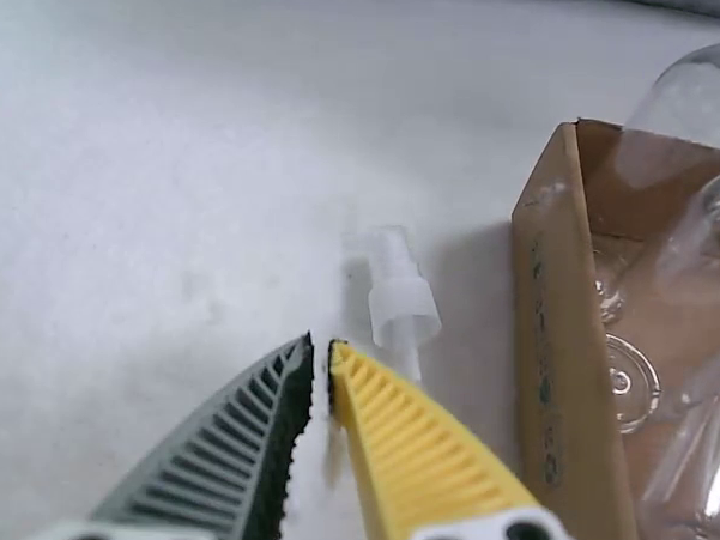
> Which of the spot at [338, 304] or the box at [549, 341] is the shorter distance from the camera?
A: the box at [549, 341]
B: the spot at [338, 304]
A
> Which object has the greater depth, the spot at [14, 59] or the spot at [621, 84]?
A: the spot at [621, 84]
B: the spot at [14, 59]
A
> How far is the spot at [181, 356] from the box at [549, 341]?
A: 9.3 inches
B: 4.6 inches
B
> What's the distance between the spot at [14, 59] and the spot at [403, 310]?
A: 9.1 inches
B: 16.8 inches
A
